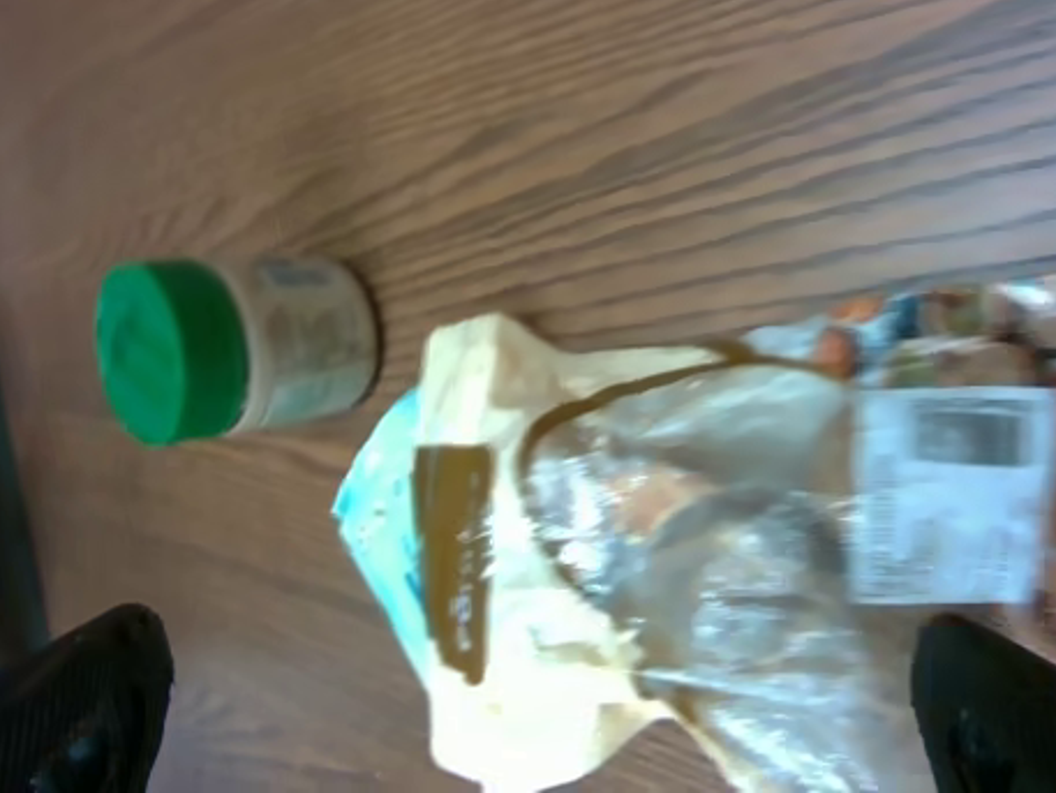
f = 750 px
the jar grasp width:
5.9 cm
longest extent of the jar:
10.0 cm
Euclidean the jar seen at <236, 343>–the white barcode label seen at <957, 445>:
22.1 cm
shallower of the white barcode label and the jar:
the white barcode label
